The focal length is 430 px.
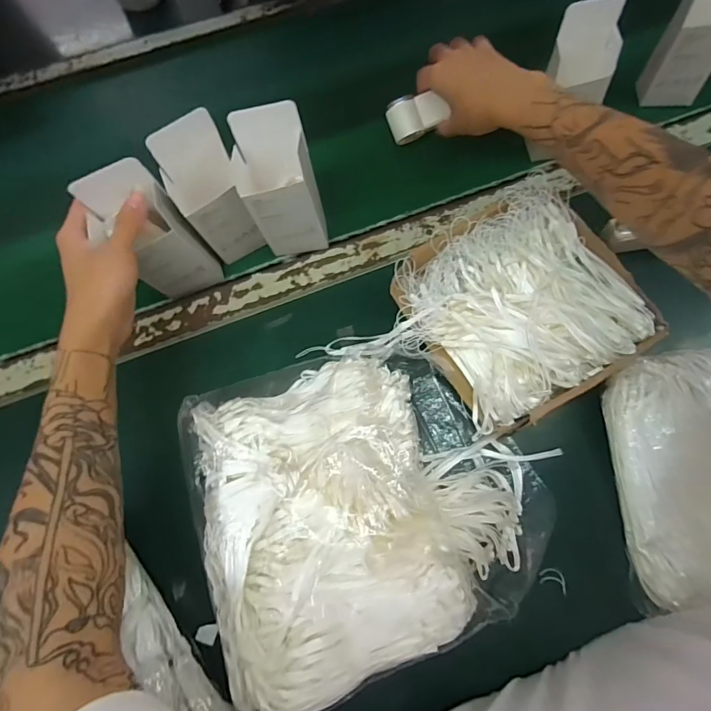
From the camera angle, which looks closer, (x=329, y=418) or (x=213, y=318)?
(x=329, y=418)

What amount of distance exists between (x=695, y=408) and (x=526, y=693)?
0.247 metres

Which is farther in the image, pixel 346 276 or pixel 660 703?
pixel 346 276

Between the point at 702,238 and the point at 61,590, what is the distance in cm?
47.9

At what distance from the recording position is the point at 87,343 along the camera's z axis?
36.6 cm

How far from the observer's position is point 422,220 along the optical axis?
481 millimetres

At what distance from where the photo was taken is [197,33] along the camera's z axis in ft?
2.013

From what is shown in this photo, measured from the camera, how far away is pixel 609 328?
380mm

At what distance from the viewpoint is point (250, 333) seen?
18.37 inches

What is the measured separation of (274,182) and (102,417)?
0.262 m

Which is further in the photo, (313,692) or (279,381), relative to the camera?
(279,381)

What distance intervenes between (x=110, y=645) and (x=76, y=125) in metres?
0.689

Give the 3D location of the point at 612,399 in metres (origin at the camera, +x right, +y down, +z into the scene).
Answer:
(0.226, 0.037, 0.367)

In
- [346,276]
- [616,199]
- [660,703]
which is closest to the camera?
[660,703]

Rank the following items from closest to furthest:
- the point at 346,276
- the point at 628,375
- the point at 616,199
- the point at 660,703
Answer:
1. the point at 660,703
2. the point at 616,199
3. the point at 628,375
4. the point at 346,276

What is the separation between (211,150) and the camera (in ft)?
1.277

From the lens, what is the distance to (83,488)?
0.331m

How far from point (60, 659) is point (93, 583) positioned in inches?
1.60

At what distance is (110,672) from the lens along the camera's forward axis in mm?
291

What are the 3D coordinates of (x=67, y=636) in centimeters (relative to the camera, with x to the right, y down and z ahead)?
(-17.2, 16.8, 28.8)

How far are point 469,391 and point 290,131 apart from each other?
28.9 centimetres

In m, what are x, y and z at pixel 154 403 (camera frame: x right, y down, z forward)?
(-0.200, 0.046, 0.454)

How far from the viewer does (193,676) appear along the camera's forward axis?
0.360 meters
